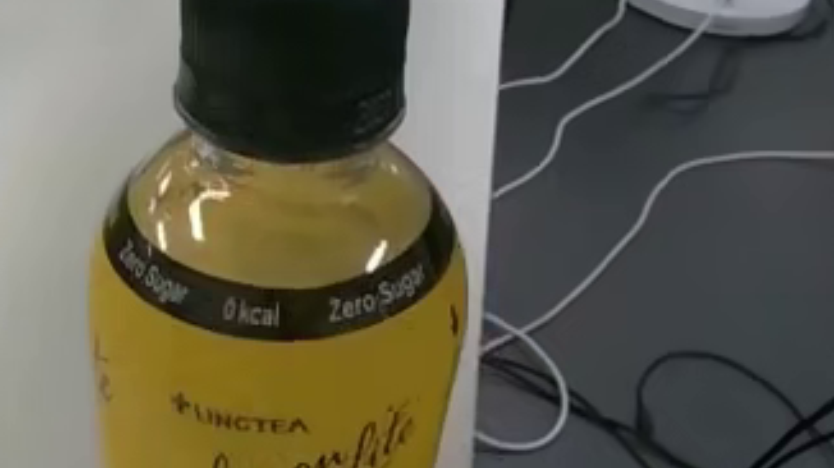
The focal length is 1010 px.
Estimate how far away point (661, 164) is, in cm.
183.4
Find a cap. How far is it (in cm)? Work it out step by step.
Pixel: (287, 37)
Endpoints: (183, 29), (405, 42)
Apparent span = √((405 − 183)² + (42 − 29)²) = 222 px
Real span ≈ 2.9 cm
Depth = focal length × real span ÷ apparent span = 1010 × 2.9 ÷ 222 = 13.2 cm
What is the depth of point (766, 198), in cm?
176.5
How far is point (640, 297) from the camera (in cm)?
155.9
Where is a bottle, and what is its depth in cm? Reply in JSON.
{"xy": [275, 338], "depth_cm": 14.0}
